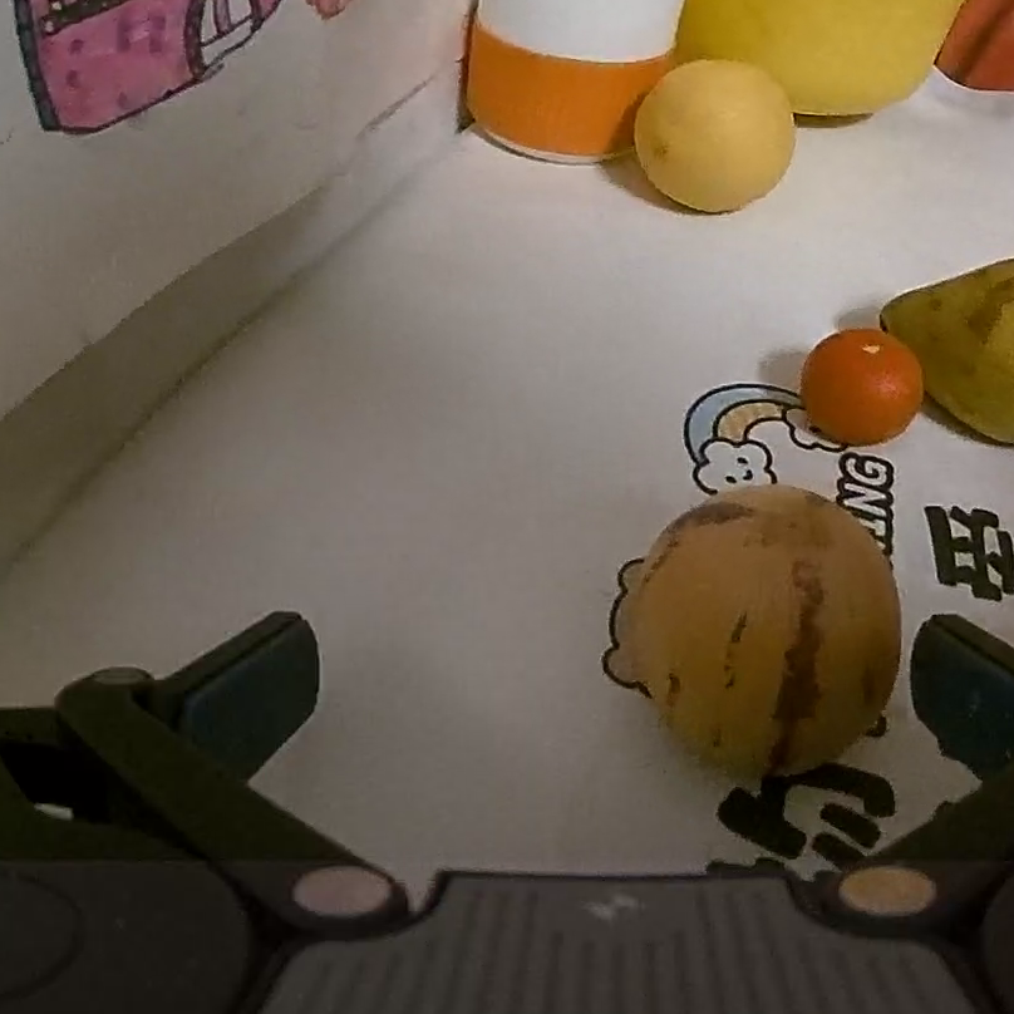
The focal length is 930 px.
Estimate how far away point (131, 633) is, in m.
0.157
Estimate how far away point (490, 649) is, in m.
0.173
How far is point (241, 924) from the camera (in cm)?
5.6
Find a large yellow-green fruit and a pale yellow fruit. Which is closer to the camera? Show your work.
Large yellow-green fruit: at (763, 604), depth ≈ 14.4 cm
Pale yellow fruit: at (714, 128), depth ≈ 30.8 cm
Comparison: 14.4 < 30.8
Closer: large yellow-green fruit
